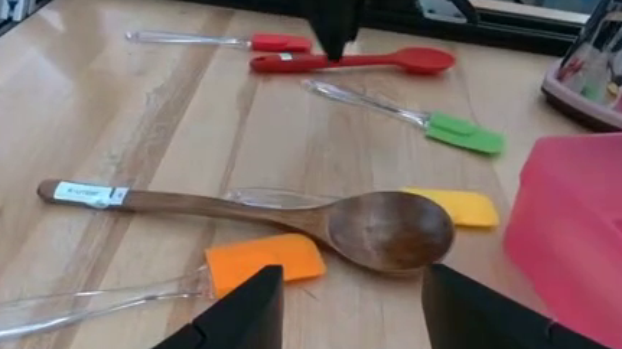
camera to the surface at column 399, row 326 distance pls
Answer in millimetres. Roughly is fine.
225
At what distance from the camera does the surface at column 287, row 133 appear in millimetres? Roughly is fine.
346
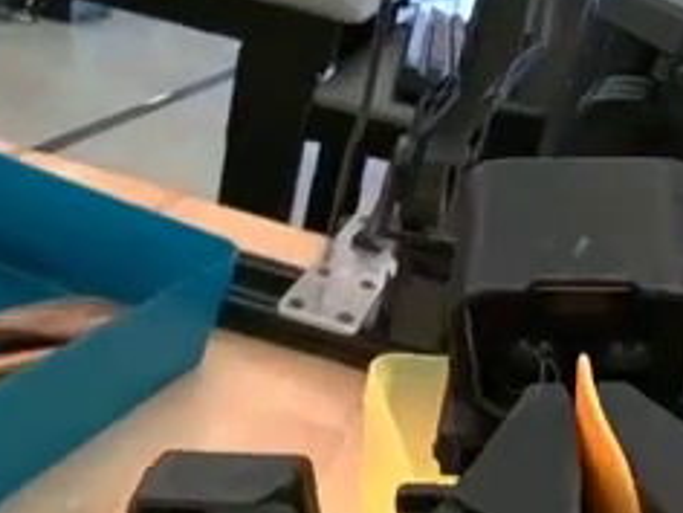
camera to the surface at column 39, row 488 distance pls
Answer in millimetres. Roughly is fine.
330
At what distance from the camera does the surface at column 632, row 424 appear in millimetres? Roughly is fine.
89
